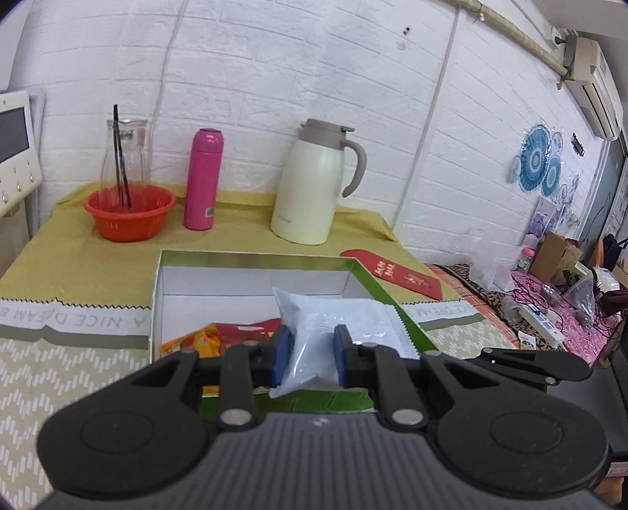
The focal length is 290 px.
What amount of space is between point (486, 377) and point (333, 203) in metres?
0.56

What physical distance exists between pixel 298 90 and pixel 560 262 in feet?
4.70

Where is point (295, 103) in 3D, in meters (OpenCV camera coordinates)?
(-0.063, -0.347, 0.576)

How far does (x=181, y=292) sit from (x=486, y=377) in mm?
367

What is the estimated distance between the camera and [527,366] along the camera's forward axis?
0.496 feet

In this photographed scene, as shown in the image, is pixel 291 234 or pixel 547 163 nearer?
pixel 291 234

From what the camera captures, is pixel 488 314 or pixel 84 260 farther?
pixel 488 314

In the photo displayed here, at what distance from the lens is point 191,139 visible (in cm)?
53.2

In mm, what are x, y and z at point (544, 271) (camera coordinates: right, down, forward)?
(1150, 55, 1209)

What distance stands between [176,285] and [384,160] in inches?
23.70

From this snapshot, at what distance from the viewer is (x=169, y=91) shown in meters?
0.46

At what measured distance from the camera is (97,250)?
37.8cm

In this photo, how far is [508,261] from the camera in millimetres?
1232

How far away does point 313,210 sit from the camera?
23.29 inches

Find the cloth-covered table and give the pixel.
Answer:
[70,255]

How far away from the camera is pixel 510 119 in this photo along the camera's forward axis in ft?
2.68

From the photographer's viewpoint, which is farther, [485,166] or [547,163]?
[547,163]

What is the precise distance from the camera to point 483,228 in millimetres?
1034
